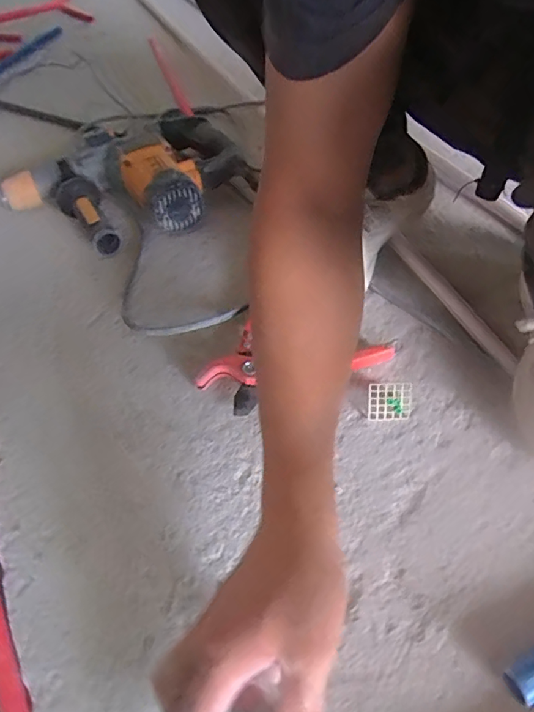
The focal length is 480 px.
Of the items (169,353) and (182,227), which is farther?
(182,227)

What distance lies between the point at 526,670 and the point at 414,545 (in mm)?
107

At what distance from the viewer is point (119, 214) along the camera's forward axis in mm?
735

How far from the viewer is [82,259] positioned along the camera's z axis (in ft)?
2.207

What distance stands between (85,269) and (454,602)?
1.901 feet

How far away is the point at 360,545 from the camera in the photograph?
41.7cm

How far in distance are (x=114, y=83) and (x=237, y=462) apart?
1.275 metres

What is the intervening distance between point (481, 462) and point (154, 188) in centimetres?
51.8

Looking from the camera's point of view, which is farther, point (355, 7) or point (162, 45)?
point (162, 45)

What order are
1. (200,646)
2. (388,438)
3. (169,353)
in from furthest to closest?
(169,353), (388,438), (200,646)

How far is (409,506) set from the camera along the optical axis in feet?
1.429

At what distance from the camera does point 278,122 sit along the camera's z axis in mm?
305

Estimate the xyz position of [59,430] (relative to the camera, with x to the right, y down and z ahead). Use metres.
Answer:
(-0.219, 0.078, 0.503)

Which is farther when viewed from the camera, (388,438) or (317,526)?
(388,438)

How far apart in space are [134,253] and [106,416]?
0.276 metres

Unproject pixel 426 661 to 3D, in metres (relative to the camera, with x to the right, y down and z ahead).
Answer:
(0.116, 0.224, 0.363)

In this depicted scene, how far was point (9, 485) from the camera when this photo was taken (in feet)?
1.525

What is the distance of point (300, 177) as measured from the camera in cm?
30.6

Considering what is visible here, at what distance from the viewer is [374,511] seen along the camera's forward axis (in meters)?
0.435

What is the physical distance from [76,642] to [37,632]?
0.112 feet

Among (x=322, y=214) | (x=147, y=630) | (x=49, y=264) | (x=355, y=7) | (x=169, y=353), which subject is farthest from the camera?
(x=49, y=264)

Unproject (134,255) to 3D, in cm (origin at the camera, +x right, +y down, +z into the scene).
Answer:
(-19.0, -14.5, 68.3)

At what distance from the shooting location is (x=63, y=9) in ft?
4.649
